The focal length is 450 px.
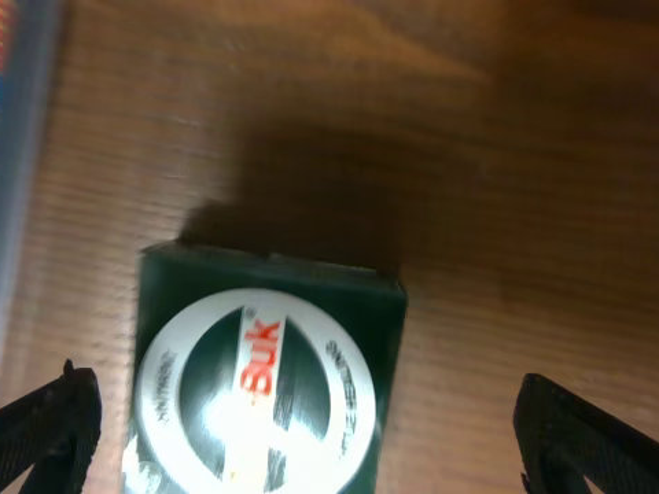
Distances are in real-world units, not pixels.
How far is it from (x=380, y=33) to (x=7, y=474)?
120mm

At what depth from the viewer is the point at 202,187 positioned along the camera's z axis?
122 millimetres

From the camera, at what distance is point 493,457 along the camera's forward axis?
13.2 centimetres

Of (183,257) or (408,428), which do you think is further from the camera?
(408,428)

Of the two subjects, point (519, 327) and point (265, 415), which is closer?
point (265, 415)

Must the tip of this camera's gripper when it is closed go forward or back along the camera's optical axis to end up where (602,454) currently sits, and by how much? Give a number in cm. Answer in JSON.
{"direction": "back", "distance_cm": 2.4}

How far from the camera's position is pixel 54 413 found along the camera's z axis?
7.6cm

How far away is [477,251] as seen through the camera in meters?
0.12

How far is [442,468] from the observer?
133 mm

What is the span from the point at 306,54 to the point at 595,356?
0.11m

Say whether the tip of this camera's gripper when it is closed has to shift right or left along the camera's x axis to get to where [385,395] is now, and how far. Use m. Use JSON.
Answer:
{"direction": "right", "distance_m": 0.018}

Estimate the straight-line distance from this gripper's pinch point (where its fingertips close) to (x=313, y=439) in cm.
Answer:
1.5

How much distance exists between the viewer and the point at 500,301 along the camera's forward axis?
0.12 m

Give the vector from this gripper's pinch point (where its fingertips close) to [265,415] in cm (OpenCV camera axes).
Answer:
(-1.0, 0.5, 0.9)

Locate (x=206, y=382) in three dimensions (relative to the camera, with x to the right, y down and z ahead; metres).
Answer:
(-0.029, 0.032, 0.103)

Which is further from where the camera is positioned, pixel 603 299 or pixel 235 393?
pixel 603 299

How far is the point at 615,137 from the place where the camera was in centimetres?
11.7

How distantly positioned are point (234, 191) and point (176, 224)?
0.063 ft

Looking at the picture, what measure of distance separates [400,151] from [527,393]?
6.5 cm

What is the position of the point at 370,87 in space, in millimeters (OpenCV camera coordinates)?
(10, -42, 117)

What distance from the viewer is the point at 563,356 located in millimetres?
127

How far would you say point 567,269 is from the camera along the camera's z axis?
12.3cm

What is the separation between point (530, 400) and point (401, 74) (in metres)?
0.08

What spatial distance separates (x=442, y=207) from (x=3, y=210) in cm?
12.4

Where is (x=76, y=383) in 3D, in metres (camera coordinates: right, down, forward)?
(-0.051, 0.027, 0.086)
